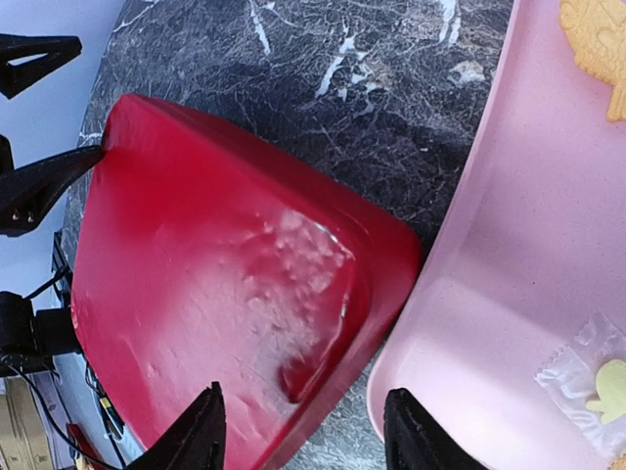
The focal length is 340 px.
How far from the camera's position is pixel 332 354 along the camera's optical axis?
87 mm

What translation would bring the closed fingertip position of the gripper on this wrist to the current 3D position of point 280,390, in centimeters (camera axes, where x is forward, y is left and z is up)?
(0.3, 0.8, 0.4)

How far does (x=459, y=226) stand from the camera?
0.395ft

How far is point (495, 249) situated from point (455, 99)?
2.59 inches

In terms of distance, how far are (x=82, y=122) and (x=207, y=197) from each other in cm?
45.1

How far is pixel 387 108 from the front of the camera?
5.75 inches

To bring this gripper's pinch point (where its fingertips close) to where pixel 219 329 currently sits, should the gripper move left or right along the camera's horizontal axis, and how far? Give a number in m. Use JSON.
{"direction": "left", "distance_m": 0.029}

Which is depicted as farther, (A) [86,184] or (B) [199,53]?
(A) [86,184]

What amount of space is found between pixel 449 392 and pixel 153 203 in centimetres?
15.1

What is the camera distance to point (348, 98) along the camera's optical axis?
15.8 centimetres

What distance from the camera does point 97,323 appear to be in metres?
0.17

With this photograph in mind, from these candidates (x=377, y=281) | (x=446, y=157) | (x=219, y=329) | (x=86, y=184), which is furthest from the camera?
(x=86, y=184)

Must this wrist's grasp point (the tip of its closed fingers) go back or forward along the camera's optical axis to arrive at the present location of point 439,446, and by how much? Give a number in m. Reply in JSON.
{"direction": "back", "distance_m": 0.033}

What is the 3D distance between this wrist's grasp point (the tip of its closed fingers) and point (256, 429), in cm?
2.5

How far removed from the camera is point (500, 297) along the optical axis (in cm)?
11.5

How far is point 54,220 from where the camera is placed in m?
0.48

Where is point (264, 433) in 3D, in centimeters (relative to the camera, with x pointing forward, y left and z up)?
(10.1, 1.4, -6.8)

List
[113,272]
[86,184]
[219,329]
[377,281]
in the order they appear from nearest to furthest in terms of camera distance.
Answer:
1. [377,281]
2. [219,329]
3. [113,272]
4. [86,184]

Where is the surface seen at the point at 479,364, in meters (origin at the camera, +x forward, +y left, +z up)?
(0.118, -0.072, -0.053)

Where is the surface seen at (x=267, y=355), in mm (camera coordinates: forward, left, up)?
(99, 11, -37)

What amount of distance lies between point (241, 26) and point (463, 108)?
0.17 meters

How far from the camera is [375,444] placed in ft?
0.48

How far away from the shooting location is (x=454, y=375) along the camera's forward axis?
124mm

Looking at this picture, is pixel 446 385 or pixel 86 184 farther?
pixel 86 184

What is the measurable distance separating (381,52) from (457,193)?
8.4 centimetres

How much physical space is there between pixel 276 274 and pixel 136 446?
0.35 metres

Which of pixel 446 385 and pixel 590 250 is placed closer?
pixel 590 250
